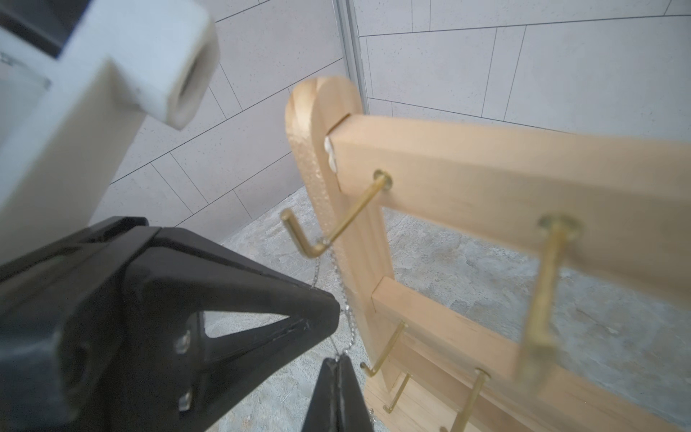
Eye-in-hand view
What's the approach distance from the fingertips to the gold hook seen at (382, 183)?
0.2 in
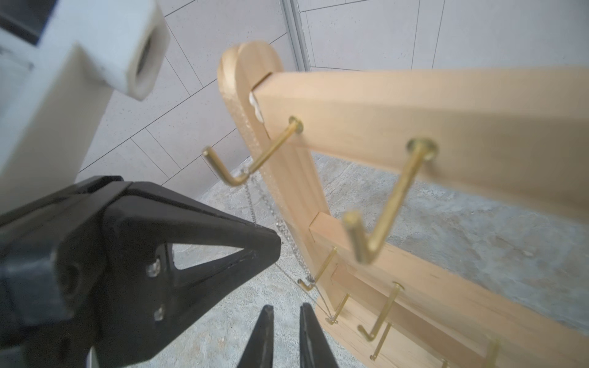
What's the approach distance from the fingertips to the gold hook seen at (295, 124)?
0.5 in
